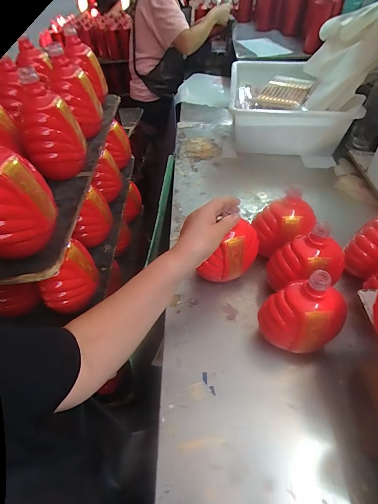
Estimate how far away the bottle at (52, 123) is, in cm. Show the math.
Opposite edges: (18, 69), (72, 178)
Real span ≈ 19.3 cm
Span in the image = √((72 − 18)² + (178 − 69)²) = 122 px
Focal length ≈ 280 px
Distance = focal length × real span / span in the image = 280 × 19.3 / 122 = 44.3 cm
